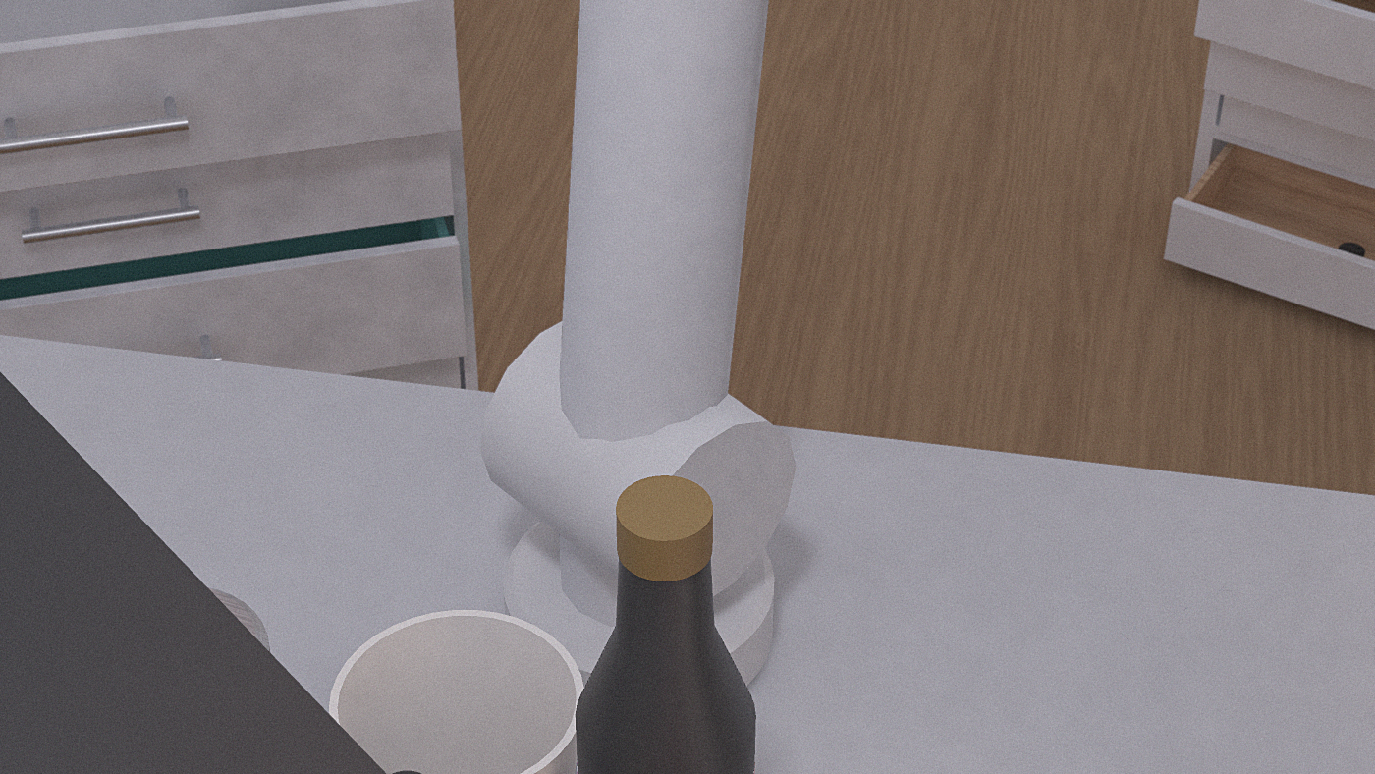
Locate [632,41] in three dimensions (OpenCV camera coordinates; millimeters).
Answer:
(-19, -117, 866)

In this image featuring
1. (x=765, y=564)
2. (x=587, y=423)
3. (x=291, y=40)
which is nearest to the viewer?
(x=587, y=423)

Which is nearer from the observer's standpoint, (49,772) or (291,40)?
(49,772)

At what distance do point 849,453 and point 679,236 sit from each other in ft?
0.90

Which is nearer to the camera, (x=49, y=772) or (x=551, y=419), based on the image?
(x=49, y=772)

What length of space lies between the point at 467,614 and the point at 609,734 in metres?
0.12

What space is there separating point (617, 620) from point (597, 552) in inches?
6.59

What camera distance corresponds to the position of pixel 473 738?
0.95m

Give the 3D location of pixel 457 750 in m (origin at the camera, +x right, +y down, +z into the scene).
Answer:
(-0.086, 0.136, 0.956)

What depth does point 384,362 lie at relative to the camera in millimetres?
2083

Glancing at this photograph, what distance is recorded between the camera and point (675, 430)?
3.140ft

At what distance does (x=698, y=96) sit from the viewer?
0.88 m

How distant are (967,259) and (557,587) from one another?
166.4 cm

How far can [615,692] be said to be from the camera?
2.687 feet

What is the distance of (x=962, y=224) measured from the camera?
270.3 centimetres

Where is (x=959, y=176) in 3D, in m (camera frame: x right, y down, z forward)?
(0.295, -0.229, 2.771)

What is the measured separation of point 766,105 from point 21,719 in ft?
7.59

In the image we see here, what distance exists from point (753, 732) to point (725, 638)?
178mm

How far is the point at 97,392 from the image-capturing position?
3.906 feet

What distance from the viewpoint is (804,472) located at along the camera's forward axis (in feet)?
3.77

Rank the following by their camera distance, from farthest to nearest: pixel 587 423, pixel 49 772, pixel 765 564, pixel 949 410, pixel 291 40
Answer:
1. pixel 949 410
2. pixel 291 40
3. pixel 765 564
4. pixel 587 423
5. pixel 49 772

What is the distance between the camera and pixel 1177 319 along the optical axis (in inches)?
101.49
